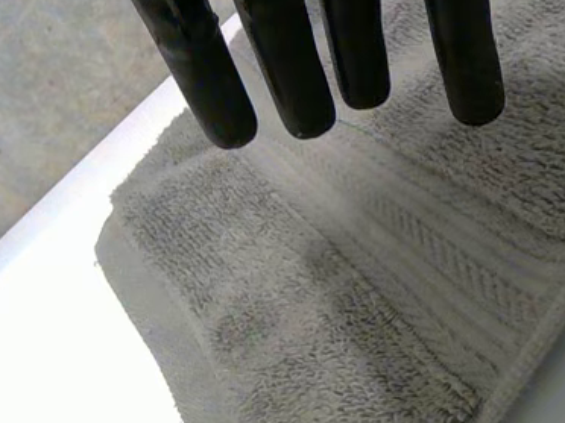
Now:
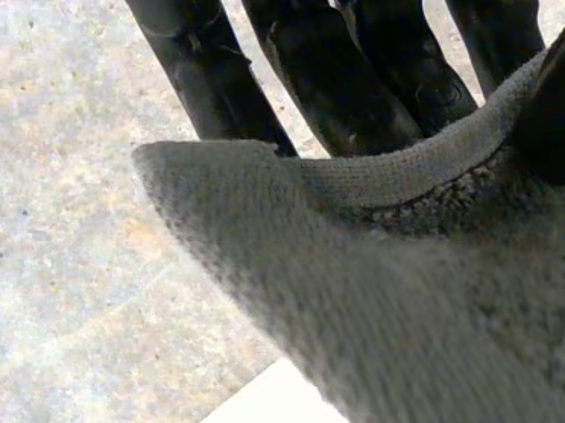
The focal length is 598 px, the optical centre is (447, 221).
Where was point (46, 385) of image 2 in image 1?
out of view
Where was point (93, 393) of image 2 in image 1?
[2, 115]
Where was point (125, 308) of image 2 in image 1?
[6, 39]
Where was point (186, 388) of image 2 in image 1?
[85, 109]
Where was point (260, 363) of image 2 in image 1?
[146, 84]
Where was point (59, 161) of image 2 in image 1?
out of view
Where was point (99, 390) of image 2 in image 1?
[7, 112]
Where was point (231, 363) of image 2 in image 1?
[121, 85]
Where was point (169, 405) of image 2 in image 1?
[74, 123]
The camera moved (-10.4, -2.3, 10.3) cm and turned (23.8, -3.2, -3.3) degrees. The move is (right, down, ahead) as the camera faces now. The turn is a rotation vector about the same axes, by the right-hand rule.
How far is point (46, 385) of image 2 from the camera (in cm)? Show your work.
Same point in image 1: out of view, so can't triangulate
Depth by eye ≈ 46.2 cm
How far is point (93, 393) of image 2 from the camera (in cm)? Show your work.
Same point in image 1: (2, 115)
Lens distortion: too large to triangulate
Depth by eye ≈ 47.6 cm
